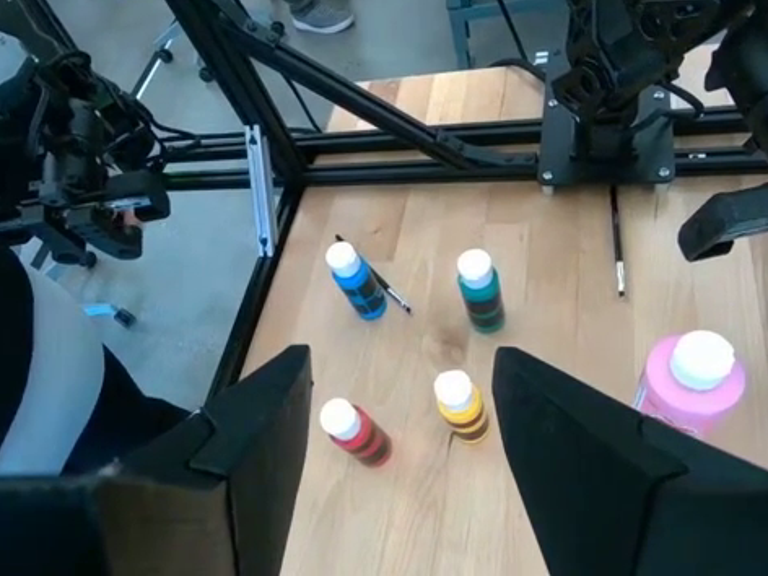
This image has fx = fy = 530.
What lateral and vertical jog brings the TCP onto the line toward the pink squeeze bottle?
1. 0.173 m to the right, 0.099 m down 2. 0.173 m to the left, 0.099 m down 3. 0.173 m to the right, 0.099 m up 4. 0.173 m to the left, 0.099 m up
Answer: 1
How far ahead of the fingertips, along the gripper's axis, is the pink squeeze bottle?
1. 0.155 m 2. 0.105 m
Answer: 1
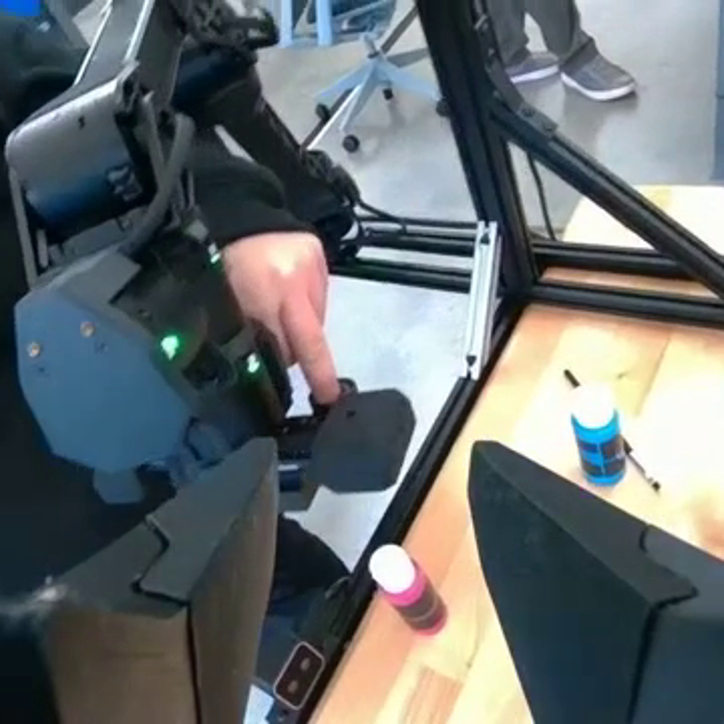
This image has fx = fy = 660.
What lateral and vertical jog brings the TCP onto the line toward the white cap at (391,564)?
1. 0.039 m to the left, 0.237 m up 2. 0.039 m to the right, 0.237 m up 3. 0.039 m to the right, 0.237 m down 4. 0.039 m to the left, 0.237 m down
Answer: 3
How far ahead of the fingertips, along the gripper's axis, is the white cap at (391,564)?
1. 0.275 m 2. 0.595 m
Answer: 1
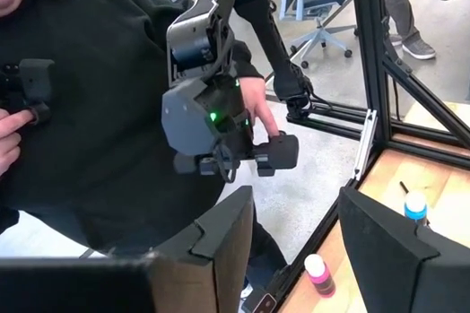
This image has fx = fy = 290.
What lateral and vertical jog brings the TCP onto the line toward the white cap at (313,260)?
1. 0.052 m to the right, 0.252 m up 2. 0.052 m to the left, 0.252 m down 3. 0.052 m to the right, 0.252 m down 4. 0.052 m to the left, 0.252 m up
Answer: 3
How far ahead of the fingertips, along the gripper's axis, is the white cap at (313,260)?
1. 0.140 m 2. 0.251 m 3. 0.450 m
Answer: 2
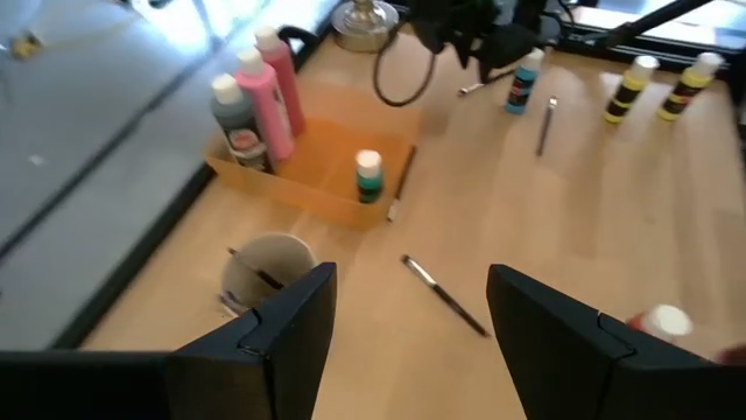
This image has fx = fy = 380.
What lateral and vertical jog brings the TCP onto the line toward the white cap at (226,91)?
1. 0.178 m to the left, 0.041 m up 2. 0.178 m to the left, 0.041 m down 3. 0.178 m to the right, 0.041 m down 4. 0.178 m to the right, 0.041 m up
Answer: 1
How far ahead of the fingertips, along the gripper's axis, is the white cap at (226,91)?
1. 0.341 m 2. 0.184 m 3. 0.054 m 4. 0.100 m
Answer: 1
